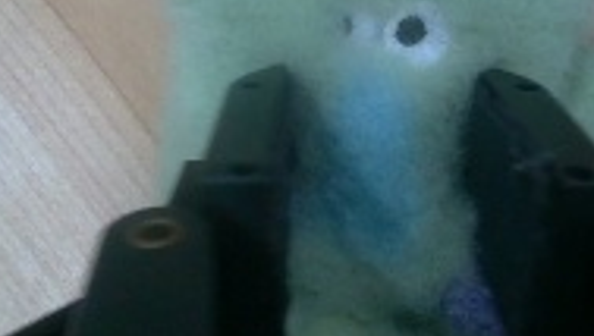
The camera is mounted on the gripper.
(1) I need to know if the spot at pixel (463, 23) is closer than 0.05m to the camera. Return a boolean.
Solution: false
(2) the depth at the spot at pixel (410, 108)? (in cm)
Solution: approx. 8.7cm
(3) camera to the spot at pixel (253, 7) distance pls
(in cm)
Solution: approx. 8.9cm
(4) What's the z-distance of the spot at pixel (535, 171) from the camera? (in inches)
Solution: approx. 2.7in
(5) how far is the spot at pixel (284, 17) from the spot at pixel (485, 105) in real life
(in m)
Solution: approx. 0.028m
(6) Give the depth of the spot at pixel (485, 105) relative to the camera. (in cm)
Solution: approx. 8.2cm
